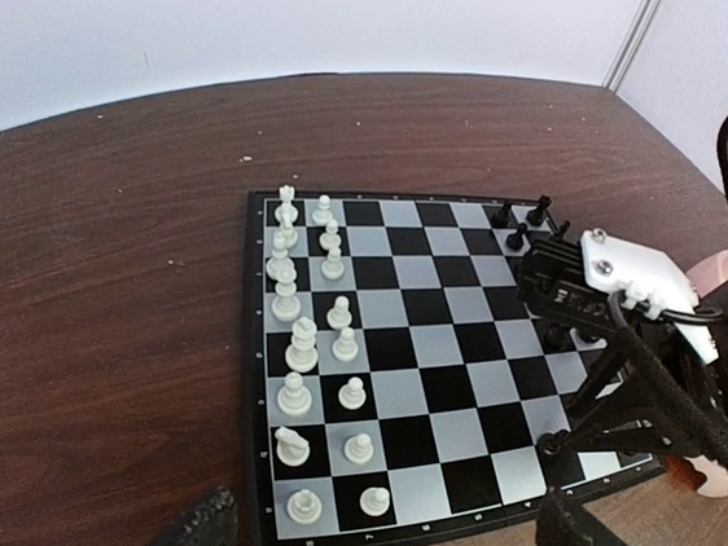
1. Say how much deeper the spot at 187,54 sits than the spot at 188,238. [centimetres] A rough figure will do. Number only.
15
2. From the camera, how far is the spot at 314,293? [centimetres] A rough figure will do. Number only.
30
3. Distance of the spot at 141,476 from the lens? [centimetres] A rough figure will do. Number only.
21
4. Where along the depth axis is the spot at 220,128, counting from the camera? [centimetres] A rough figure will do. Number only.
44
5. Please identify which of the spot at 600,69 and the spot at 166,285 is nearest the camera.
spot at 166,285
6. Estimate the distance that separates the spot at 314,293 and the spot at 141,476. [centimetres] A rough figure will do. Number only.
16
